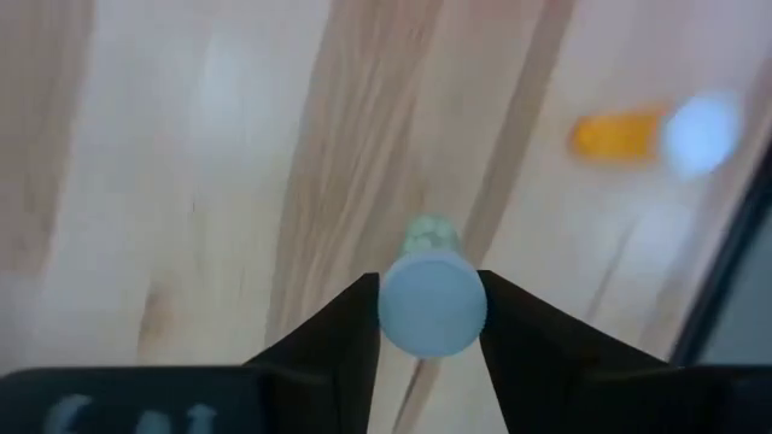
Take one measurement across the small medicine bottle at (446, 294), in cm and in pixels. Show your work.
Physical span ≈ 2.5 cm
Endpoints: (390, 268), (487, 314)
Span in pixels = sqrt((487 - 390)^2 + (314 - 268)^2) = 107 px
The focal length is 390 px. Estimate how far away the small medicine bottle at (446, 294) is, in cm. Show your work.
Distance from the camera = focal length * physical span / span in pixels = 390 * 2.5 / 107 = 9.1 cm
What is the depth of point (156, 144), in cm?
16.4
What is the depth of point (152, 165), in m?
0.165
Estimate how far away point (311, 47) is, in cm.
16.4
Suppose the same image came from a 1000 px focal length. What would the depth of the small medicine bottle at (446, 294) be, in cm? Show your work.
Distance from the camera = focal length * physical span / span in pixels = 1000 * 2.5 / 107 = 23.4 cm
